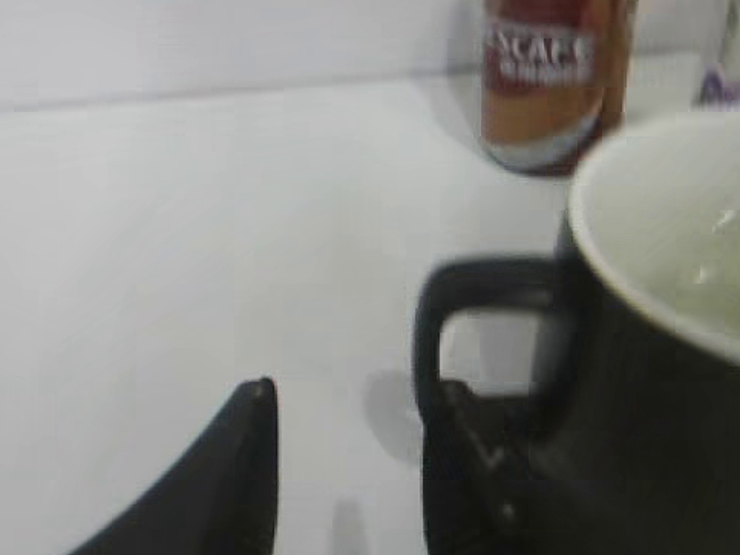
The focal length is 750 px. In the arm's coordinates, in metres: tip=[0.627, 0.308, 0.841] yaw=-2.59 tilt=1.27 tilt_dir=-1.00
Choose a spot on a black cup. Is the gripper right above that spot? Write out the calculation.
Black cup: pixel (661, 497)
Going straight down, the gripper lands: below the picture
Error right in the picture ≈ 0.060 m
Error up in the picture ≈ 0.016 m
Picture right, in the arm's axes = (cos(yaw), sin(yaw)) = (cos(-2.59), sin(-2.59)) = (-0.852, -0.524)
Picture up, in the arm's axes = (-sin(yaw), cos(yaw)) = (0.524, -0.852)
Move = error right × picture right + error up × picture up = 0.060 × (-0.852, -0.524) + 0.016 × (0.524, -0.852) = (-0.043, -0.045) m
New position = tip + move = (0.627, 0.308) + (-0.043, -0.045) = (0.584, 0.263) m
Distance to move = √((-0.043)² + (-0.045)²) = 0.062 m
Lined up (within 0.02 m)? 0.062 ≥ 0.02, so no
